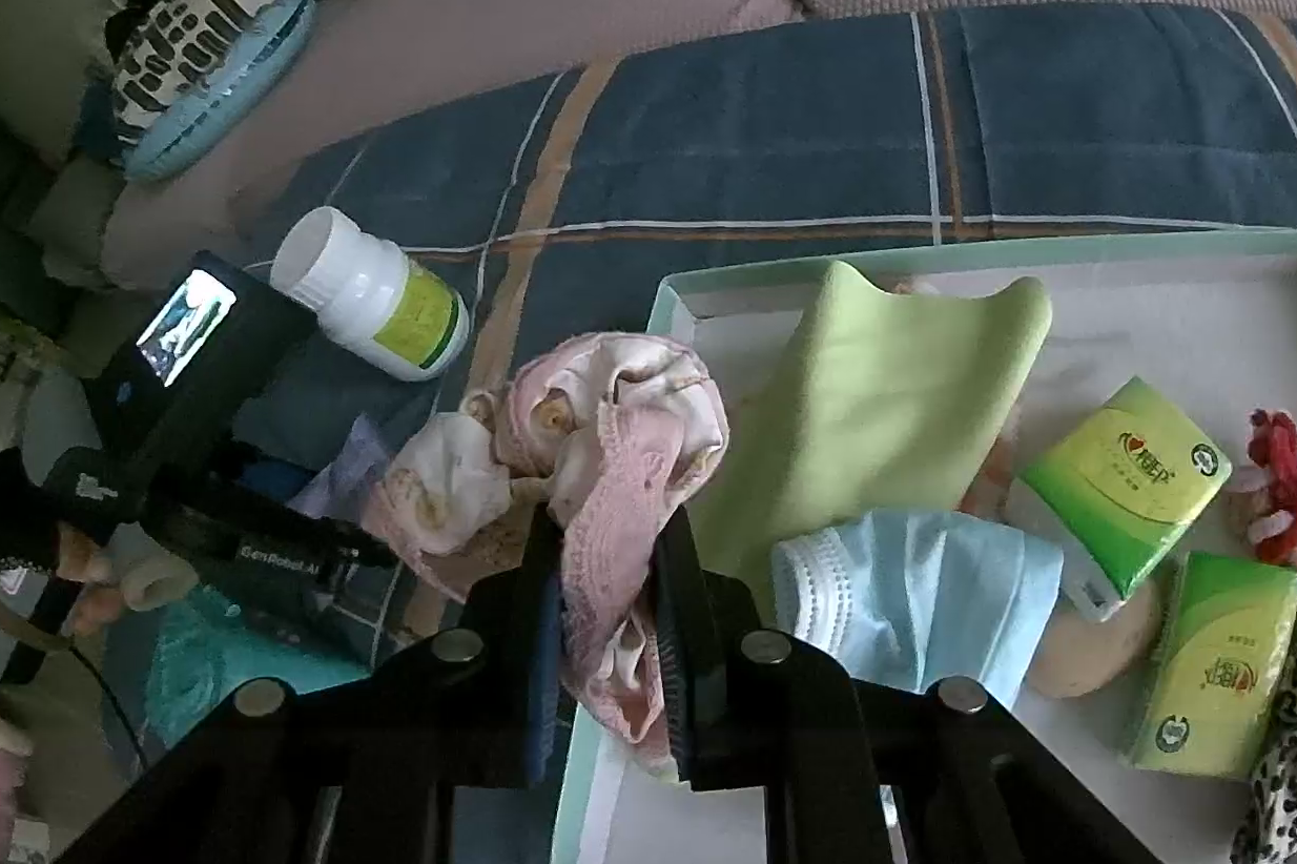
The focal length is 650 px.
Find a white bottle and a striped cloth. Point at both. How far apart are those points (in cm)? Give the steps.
White bottle: at (376, 301), depth ≈ 29.6 cm
Striped cloth: at (551, 197), depth ≈ 35.1 cm
Gap across the image ≈ 10.1 cm
Depth gap = 35.1 − 29.6 = 5.5 cm
Total distance = √(gap across the image² + depth gap²) = √(10.1² + 5.5²) = 11.5 cm
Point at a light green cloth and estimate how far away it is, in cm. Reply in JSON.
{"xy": [884, 406], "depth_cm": 18.0}
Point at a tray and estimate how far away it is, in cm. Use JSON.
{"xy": [621, 846], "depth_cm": 18.1}
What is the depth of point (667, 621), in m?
0.090
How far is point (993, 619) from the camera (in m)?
0.128
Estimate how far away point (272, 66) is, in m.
0.861
